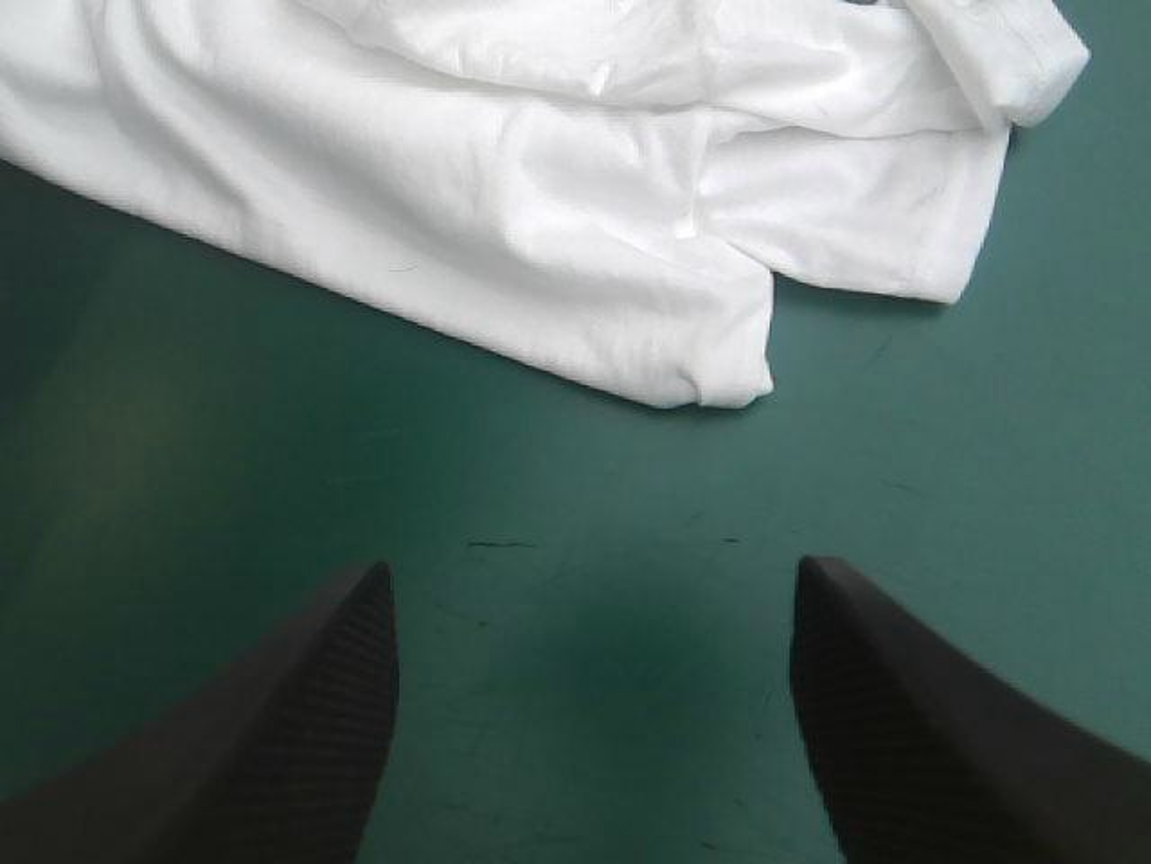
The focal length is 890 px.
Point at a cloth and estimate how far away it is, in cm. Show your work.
Pixel: (569, 184)
Endpoints: (105, 203), (993, 203)
Size in the image = 993 − 105 = 888 px
True size ≈ 30.6 cm
Distance = focal length × true size / size in the image = 890 × 30.6 / 888 = 30.7 cm
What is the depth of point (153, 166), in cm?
31.3
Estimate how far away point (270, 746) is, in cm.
8.0
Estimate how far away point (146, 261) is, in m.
0.319
